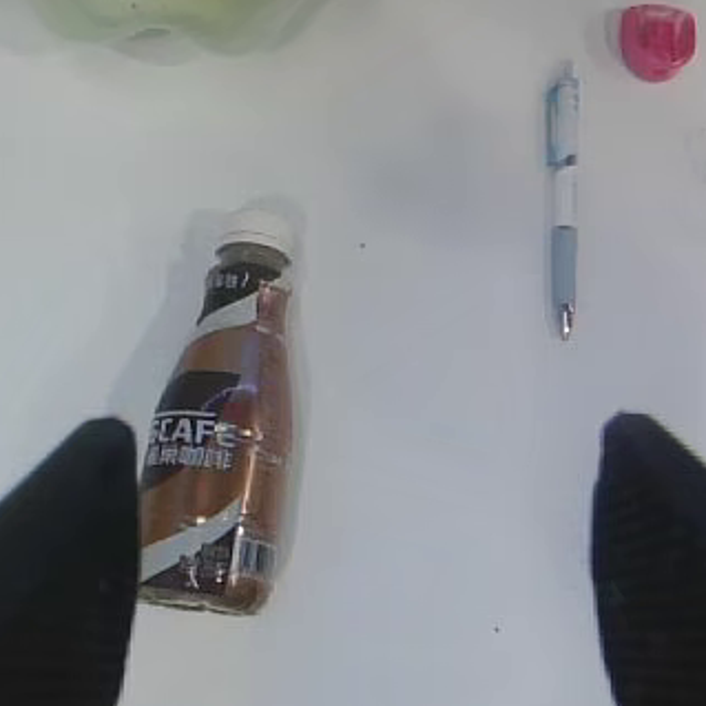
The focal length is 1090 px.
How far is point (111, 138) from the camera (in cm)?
51.4
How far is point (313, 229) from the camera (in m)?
0.518
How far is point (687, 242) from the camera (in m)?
0.552
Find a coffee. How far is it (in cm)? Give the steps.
Pixel: (220, 454)
Edge pixels: (203, 609), (243, 235)
Apparent size = sqrt((243 - 203)^2 + (609 - 235)^2) = 376 px
Real size ≈ 15.1 cm
Depth = focal length * real size / apparent size = 1090 * 15.1 / 376 = 43.8 cm
